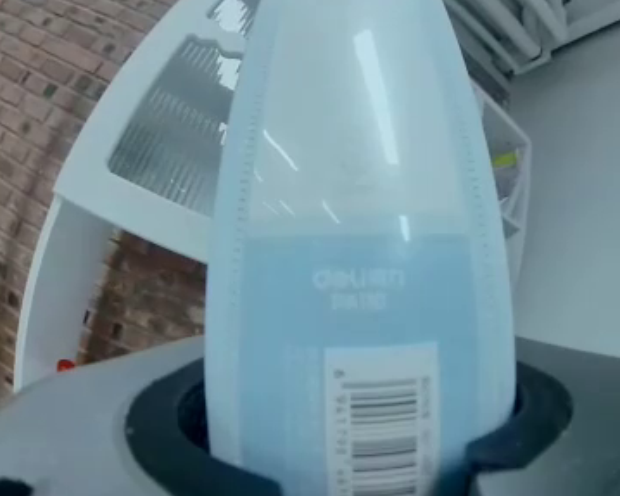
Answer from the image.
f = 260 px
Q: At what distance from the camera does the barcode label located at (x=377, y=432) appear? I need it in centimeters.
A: 6.1 cm or so.
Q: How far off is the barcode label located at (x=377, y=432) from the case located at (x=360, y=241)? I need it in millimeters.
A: Best guess: 51 mm.
